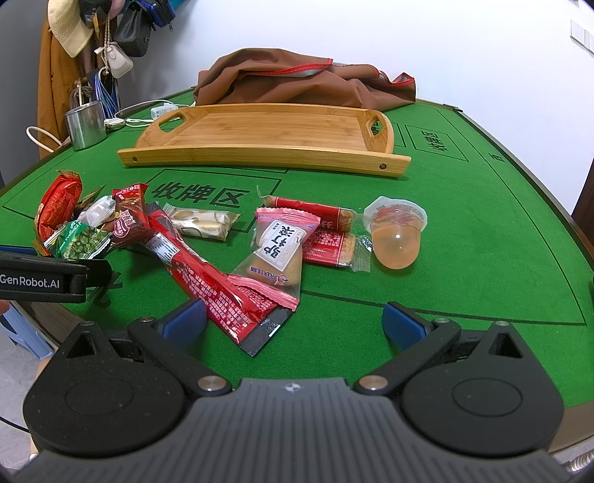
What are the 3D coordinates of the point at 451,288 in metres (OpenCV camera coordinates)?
(0.113, 0.037, 0.173)

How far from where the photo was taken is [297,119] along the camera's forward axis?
45.1 centimetres

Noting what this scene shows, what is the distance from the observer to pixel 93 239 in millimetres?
185

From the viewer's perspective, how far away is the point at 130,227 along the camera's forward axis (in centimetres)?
16.7

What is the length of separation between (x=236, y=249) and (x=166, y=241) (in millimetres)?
52

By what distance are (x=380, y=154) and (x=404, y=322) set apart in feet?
0.741

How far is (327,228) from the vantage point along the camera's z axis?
20.7 cm

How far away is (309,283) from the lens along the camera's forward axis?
0.177m

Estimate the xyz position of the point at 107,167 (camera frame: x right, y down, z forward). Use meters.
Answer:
(-0.285, -0.107, 0.346)

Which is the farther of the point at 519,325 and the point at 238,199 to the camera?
the point at 238,199

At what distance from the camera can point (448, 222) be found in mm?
237

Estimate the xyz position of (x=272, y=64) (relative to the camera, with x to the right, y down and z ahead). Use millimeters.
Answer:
(-38, -327, 455)

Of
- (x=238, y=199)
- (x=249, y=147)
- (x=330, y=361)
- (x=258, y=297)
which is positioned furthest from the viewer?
(x=249, y=147)

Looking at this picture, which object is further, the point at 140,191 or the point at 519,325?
the point at 140,191

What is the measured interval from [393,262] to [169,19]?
98.7 cm

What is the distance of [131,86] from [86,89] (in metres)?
0.378

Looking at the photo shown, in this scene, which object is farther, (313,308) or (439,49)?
(439,49)

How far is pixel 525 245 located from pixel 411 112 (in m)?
0.539

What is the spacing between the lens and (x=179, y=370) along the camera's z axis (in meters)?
0.060

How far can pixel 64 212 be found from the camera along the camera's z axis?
20.1 centimetres

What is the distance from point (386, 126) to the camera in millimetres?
337

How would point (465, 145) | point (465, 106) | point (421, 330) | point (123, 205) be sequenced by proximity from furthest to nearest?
point (465, 106) > point (465, 145) > point (123, 205) > point (421, 330)

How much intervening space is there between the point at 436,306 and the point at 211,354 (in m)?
0.142
